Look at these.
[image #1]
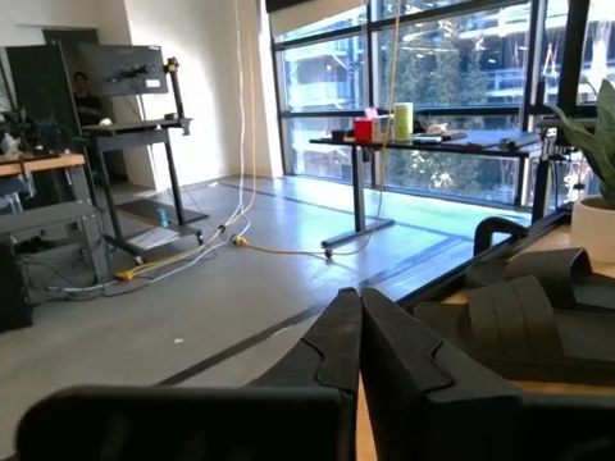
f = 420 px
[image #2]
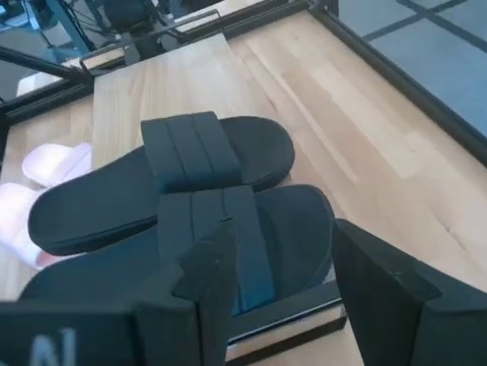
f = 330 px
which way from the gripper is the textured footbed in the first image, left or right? Right
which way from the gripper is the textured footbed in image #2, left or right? Left
